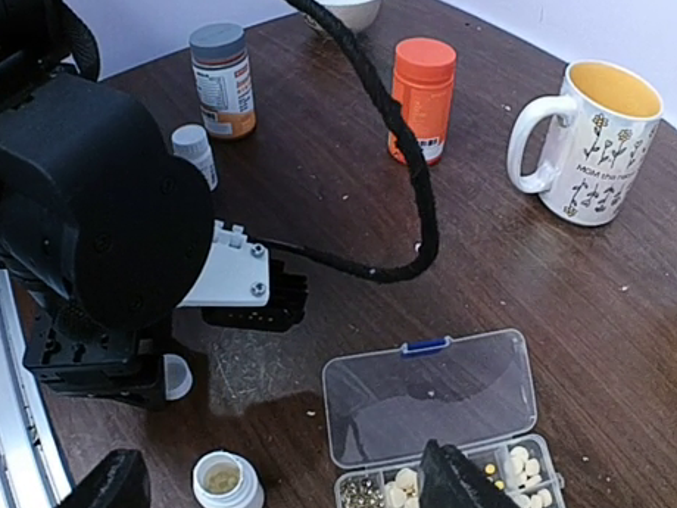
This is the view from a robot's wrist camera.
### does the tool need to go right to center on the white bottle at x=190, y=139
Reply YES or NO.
NO

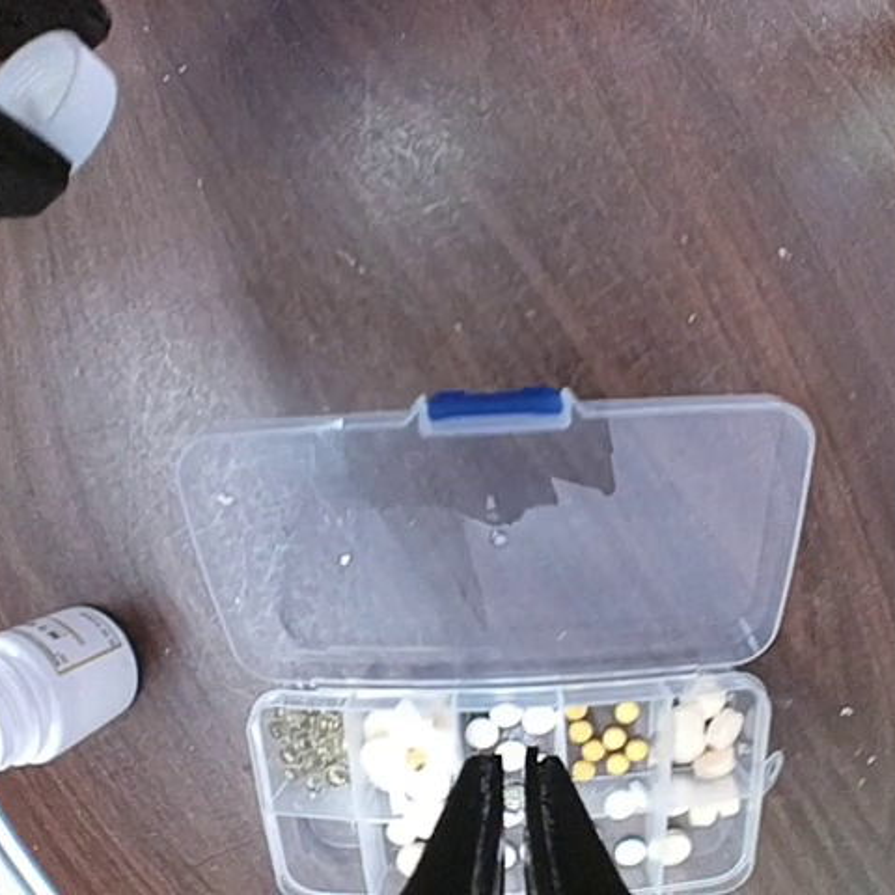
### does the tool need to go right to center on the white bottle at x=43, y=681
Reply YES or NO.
NO

